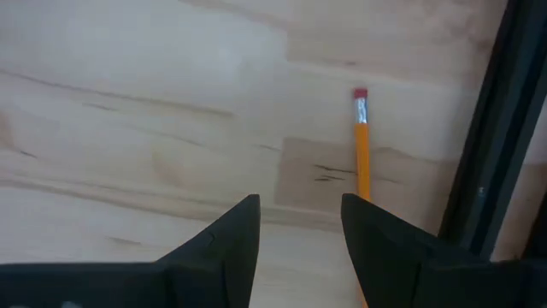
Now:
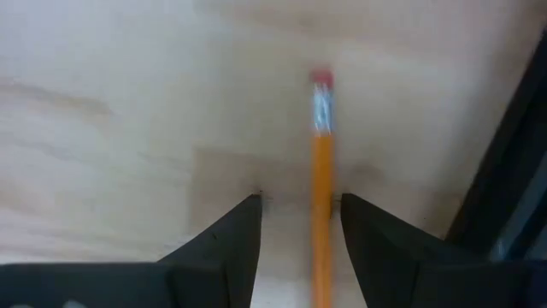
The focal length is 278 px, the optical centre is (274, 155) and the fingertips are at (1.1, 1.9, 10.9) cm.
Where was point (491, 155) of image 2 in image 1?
[472, 132]
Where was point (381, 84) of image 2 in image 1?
[396, 95]
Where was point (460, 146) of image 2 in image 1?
[451, 129]
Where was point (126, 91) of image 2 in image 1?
[243, 105]
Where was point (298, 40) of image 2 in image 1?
[346, 73]
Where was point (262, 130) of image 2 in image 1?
[325, 126]
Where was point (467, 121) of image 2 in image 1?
[453, 113]
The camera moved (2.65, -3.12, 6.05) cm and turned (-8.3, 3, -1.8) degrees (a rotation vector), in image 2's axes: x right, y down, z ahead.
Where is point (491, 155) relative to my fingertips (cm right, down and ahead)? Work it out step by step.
Same point in image 1: (472, 132)
Lens distortion: small
Without the rotation = (472, 132) rotated by (8.3, -3, 1.8) degrees = (456, 98)
Parallax in y = 98 - 155 = -57 px
Pixels from centre = 98 - 155 = -57 px
Depth = (focal length * move down - pixels from centre * move ahead) / parallax = (278 * (-3.12) - (-57) * 6.05) / (-57) = (-867.36 - (-344.85)) / (-57) = -522.51 / (-57) = 9.2 cm
Right of the camera ~ 7.3 cm
Down from the camera ~ 0.0 cm
From the fingertips = (right, down, depth) - fingertips = (7.3, 0.0, 9.2) - (1.1, 1.9, 10.9) = (6.2, -1.9, -1.7) cm
Between the fingers? no
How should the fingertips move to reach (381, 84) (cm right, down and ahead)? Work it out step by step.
Same point in image 1: (396, 95)
Lens distortion: small
Without the rotation = (396, 95) rotated by (8.3, -3, 1.8) degrees = (386, 57)
Parallax in y = 57 - 84 = -27 px
Pixels from centre = 57 - 155 = -98 px
Depth = (focal length * move down - pixels from centre * move ahead) / parallax = (278 * (-3.12) - (-98) * 6.05) / (-27) = (-867.36 - (-592.9)) / (-27) = -274.46 / (-27) = 10.2 cm
Right of the camera = (x - centre x) * depth / focal length = (381 - 274) * 10.2 / 278 = 3.9 cm
Down from the camera = (y - centre y) * depth / focal length = (84 - 155) * 10.2 / 278 = -2.6 cm
From the fingertips = (right, down, depth) - fingertips = (3.9, -2.6, 10.2) - (1.1, 1.9, 10.9) = (2.8, -4.5, -0.7) cm
Between the fingers? no
